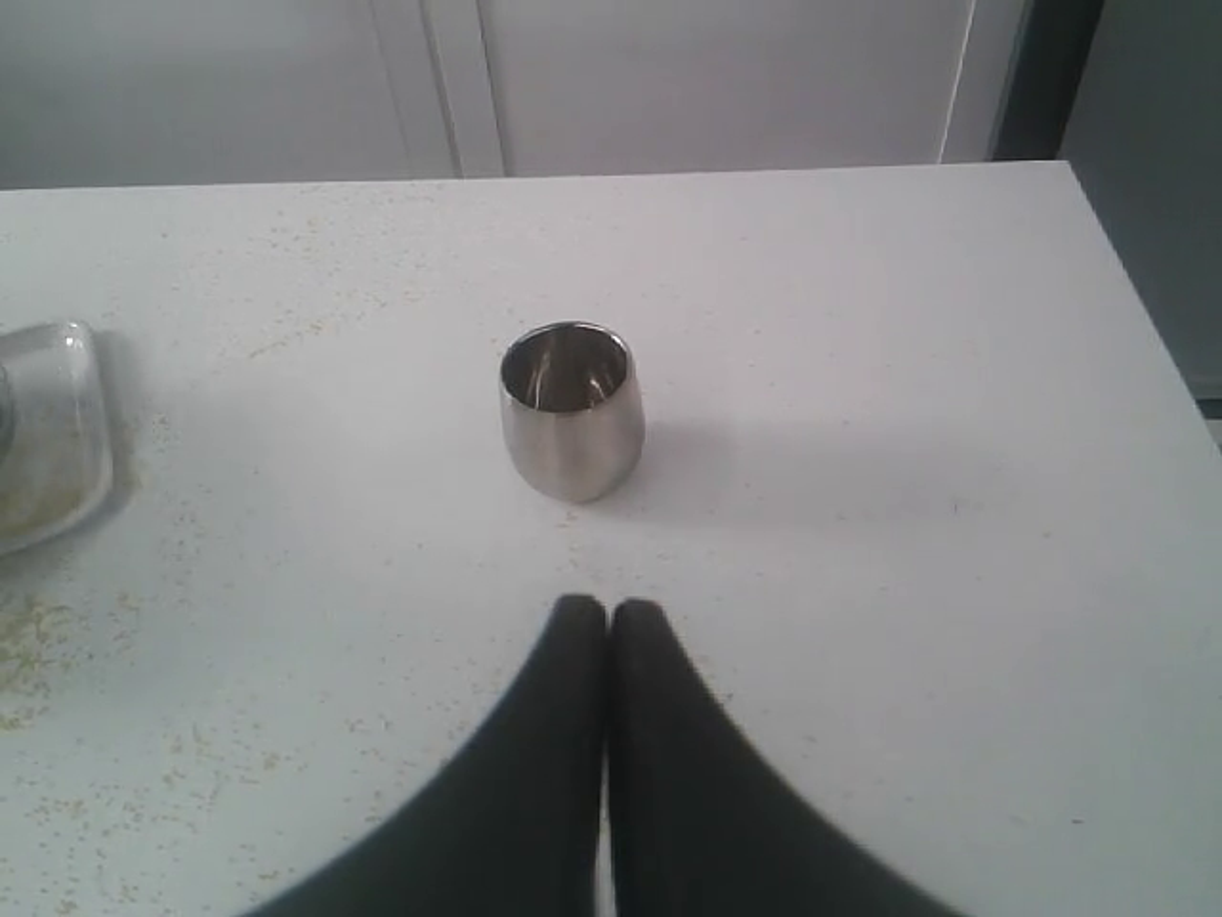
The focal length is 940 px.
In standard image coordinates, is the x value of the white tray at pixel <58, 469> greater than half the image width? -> no
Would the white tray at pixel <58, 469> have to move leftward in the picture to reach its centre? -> no
